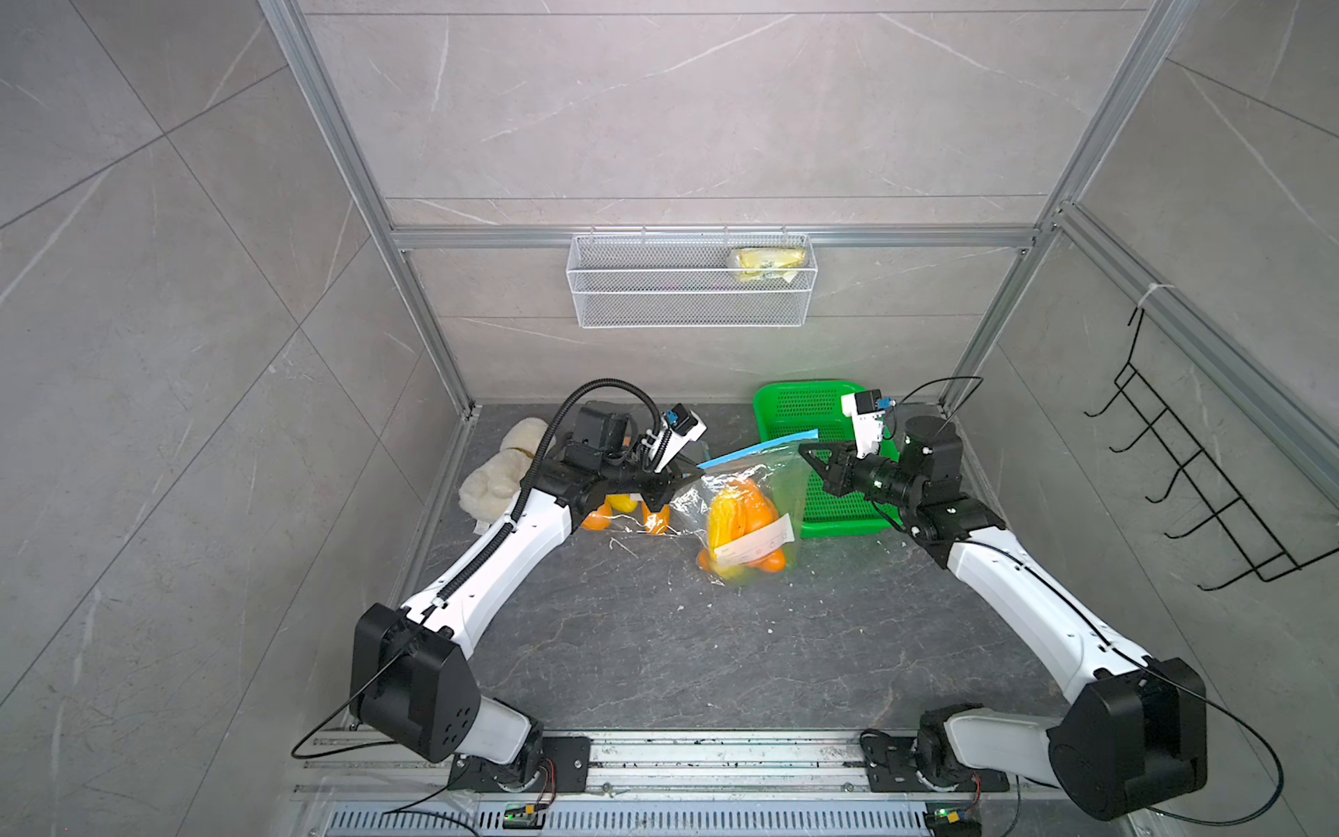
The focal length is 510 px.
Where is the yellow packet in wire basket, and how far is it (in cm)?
(756, 264), 86.4 cm
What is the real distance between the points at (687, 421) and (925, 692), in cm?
60.1
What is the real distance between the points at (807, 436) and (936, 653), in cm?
44.7
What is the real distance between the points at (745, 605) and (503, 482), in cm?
49.6
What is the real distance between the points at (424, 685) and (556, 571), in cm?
54.8
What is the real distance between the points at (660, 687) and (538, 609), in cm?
25.8
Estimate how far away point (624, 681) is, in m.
0.833
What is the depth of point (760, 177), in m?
0.867
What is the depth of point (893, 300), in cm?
106.0
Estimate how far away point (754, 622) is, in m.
0.892
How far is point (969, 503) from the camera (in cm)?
60.5
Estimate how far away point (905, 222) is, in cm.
92.6
